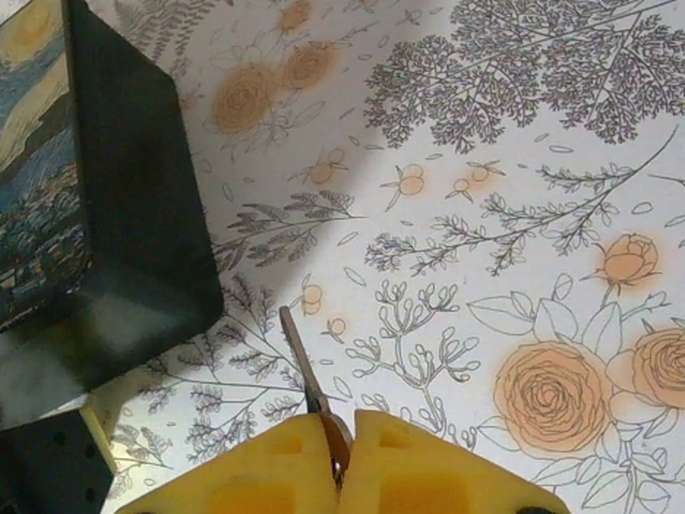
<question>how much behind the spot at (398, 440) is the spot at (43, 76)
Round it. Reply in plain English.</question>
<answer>Something like 17 cm.</answer>
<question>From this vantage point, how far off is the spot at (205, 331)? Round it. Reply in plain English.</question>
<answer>28 cm.</answer>
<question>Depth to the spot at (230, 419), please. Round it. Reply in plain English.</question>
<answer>Its depth is about 26 cm.</answer>
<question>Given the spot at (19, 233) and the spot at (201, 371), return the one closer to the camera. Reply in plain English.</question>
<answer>Closer: the spot at (19, 233)</answer>
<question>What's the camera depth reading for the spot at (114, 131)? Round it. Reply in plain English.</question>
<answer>26 cm or so.</answer>
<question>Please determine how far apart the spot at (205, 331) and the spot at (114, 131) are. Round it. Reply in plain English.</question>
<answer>Straight line: 10 cm.</answer>
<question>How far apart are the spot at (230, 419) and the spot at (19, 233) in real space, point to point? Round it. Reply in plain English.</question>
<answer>They're about 12 cm apart.</answer>
